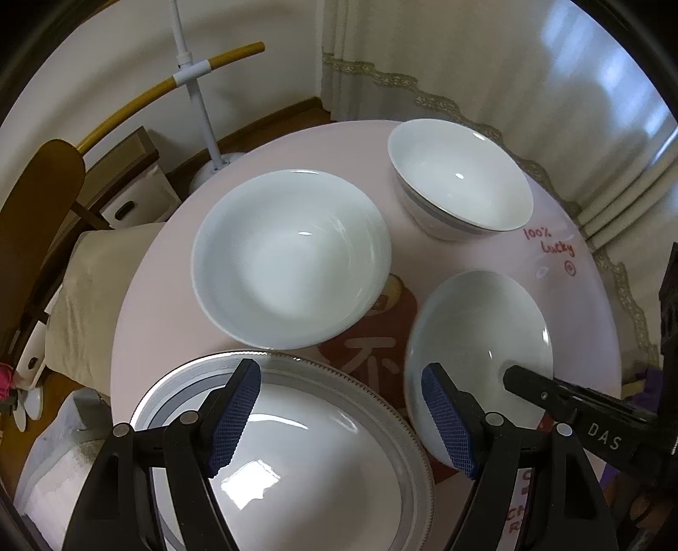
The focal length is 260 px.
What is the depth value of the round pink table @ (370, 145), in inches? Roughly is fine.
About 12 inches
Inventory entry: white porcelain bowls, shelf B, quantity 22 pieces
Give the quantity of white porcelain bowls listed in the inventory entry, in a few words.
22 pieces
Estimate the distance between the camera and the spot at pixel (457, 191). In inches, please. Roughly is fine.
About 10 inches
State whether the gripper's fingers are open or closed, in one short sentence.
The gripper is open, with a wide gap between its two fingers.
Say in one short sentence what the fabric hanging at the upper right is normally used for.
It is a curtain, normally used to cover a window for privacy or to block light.
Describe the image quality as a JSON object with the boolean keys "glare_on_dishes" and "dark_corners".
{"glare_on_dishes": true, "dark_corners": true}
